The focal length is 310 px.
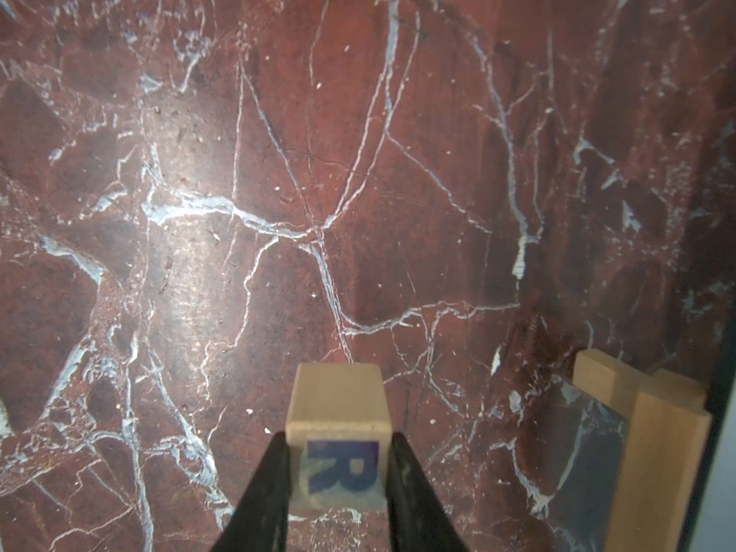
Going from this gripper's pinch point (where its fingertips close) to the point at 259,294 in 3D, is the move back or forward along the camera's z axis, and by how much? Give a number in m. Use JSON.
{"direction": "forward", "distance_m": 0.055}

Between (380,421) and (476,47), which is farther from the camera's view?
(476,47)

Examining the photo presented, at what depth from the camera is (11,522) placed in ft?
0.533

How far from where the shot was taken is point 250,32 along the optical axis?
0.405ft

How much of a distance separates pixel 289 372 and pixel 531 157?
6.13 inches

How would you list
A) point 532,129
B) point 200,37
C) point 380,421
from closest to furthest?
point 380,421, point 200,37, point 532,129

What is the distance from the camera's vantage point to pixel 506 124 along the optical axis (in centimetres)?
14.8

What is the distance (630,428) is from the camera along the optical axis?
0.461ft

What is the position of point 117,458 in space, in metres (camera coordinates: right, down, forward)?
(-0.141, 0.096, 0.162)

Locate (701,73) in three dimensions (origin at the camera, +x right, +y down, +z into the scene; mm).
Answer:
(150, -86, 156)

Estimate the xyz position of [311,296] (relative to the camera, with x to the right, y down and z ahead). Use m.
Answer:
(-0.030, 0.010, 0.155)

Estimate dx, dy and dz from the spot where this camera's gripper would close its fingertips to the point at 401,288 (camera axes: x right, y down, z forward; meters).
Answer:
(0.025, -0.043, 0.065)

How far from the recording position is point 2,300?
0.437 ft

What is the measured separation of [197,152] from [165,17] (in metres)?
0.049

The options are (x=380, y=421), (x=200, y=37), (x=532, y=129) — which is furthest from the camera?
(x=532, y=129)

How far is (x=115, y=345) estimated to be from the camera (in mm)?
146

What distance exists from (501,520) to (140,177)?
0.901 ft

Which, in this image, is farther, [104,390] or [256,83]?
[104,390]

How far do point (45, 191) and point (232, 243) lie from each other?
3.34 inches

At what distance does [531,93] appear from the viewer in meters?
0.147

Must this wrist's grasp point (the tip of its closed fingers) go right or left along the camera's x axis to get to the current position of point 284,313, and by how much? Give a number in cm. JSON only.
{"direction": "left", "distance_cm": 3.4}

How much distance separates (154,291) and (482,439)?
19.6 cm

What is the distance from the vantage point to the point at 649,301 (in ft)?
0.599

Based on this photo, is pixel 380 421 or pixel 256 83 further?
pixel 256 83

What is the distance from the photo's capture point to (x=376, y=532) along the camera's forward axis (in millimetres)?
199

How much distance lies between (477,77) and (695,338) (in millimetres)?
182

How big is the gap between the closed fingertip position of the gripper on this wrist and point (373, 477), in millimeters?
13
